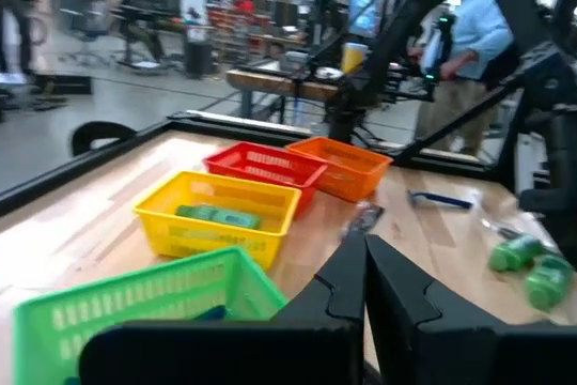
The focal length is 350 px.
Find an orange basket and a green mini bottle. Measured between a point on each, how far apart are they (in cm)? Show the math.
Orange basket: at (329, 150), depth ≈ 74.2 cm
Green mini bottle: at (518, 250), depth ≈ 47.7 cm
Difference across the image ≈ 31.5 cm
Depth difference = 74.2 - 47.7 = 26.5 cm
Distance = √(difference across the image² + depth difference²) = √(31.5² + 26.5²) = 41.2 cm
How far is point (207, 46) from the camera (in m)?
4.018
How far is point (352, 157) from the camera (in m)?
0.723
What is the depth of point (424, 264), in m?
0.464
